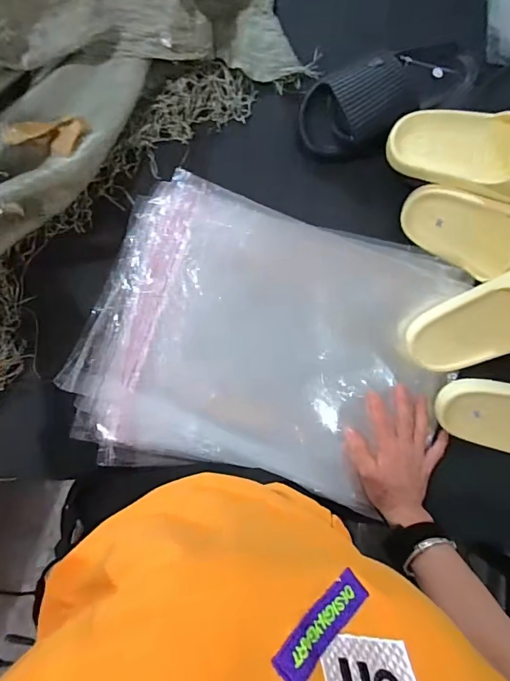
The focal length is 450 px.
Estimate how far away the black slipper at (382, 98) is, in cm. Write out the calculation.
Edges: (301, 140), (473, 56)
True span across the line of sight ≈ 25.3 cm
Apparent span = √((473 − 301)² + (140 − 56)²) = 191 px
Depth = focal length × true span / apparent span = 450 × 25.3 / 191 = 59.6 cm
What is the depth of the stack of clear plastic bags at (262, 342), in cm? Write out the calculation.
Edges: (115, 263), (452, 379)
True span across the line of sight ≈ 41.6 cm
Apparent span = √((452 − 115)² + (379 − 263)²) = 356 px
Depth = focal length × true span / apparent span = 450 × 41.6 / 356 = 52.6 cm
